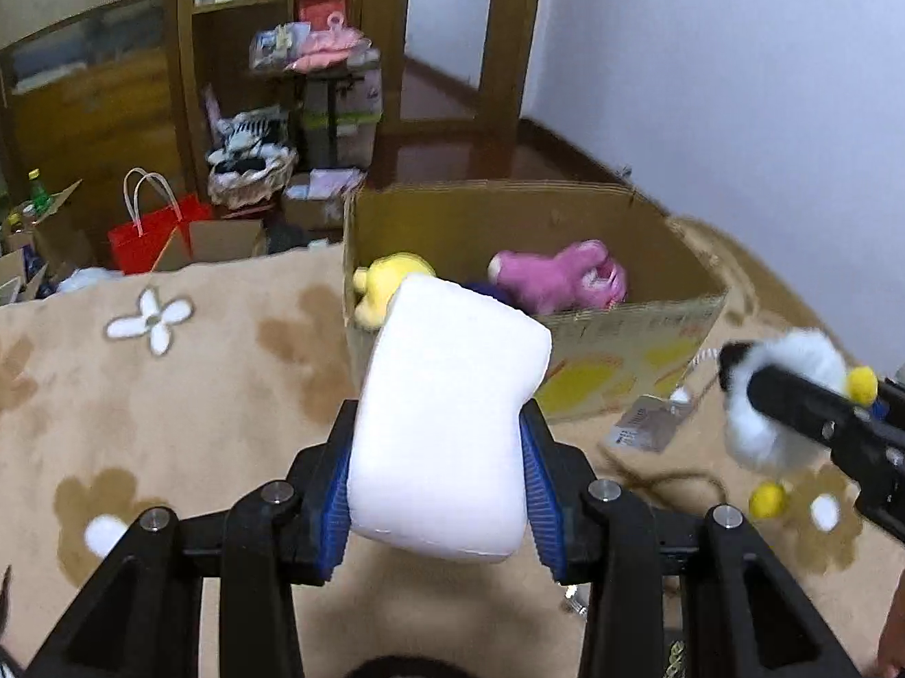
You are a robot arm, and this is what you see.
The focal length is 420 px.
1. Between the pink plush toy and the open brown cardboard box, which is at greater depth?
The pink plush toy is further.
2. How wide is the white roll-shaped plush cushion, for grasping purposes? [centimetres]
4.0 centimeters
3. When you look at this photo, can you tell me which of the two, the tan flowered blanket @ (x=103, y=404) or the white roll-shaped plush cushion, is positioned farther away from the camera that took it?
My answer is the tan flowered blanket.
